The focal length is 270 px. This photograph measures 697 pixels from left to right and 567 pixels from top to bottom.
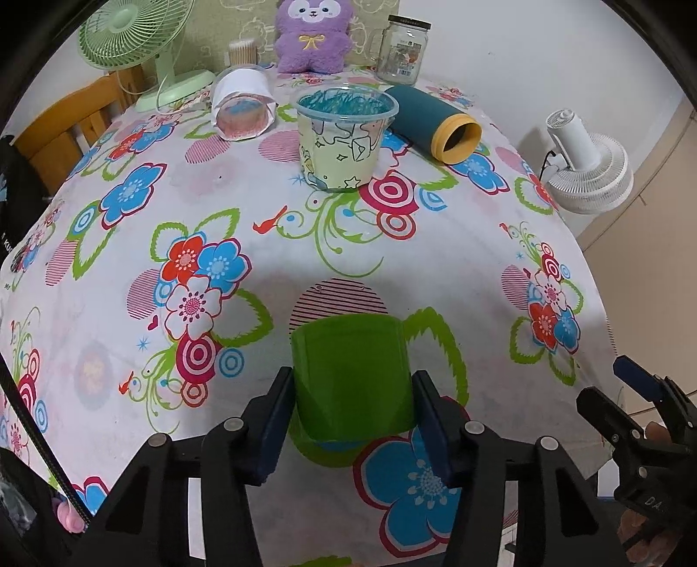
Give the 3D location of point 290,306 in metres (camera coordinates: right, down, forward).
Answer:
(-0.035, 0.001, 0.153)

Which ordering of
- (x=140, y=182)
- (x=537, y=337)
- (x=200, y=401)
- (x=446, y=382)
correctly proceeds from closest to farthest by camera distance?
(x=200, y=401)
(x=446, y=382)
(x=537, y=337)
(x=140, y=182)

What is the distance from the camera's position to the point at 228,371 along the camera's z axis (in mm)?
132

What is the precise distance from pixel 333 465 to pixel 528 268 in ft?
0.682

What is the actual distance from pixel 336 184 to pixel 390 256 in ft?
0.228

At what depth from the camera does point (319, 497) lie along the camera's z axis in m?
0.109

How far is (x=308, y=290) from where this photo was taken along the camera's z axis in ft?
0.519

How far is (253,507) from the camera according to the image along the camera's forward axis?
0.102 m

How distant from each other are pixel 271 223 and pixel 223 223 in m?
0.037

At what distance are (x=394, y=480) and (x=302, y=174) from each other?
0.746ft

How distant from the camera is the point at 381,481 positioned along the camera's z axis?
4.58 inches

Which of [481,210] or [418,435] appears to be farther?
[481,210]

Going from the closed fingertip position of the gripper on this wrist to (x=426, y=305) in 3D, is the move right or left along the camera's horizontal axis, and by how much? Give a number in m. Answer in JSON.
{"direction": "right", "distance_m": 0.047}

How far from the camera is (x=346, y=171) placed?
0.175 m

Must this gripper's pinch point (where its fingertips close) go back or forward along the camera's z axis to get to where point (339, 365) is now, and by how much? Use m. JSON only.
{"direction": "back", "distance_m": 0.036}

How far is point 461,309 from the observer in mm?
165

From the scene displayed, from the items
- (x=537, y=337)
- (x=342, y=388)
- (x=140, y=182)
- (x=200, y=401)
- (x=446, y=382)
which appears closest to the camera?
(x=342, y=388)

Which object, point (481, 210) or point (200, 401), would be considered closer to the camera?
point (200, 401)

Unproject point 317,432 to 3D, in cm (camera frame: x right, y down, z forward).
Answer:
(-1.3, 4.8, 9.3)

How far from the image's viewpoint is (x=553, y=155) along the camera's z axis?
1.486 ft

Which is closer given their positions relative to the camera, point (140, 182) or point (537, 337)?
point (537, 337)

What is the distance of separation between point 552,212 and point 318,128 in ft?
0.909

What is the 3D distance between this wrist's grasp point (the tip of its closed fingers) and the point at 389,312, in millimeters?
47

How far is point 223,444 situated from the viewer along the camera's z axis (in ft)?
0.211

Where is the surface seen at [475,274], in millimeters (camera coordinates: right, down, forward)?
(90, -22, 179)

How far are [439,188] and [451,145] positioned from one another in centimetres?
8.4

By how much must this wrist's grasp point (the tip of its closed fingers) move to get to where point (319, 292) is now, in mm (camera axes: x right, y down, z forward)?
(-18, -42, 28)
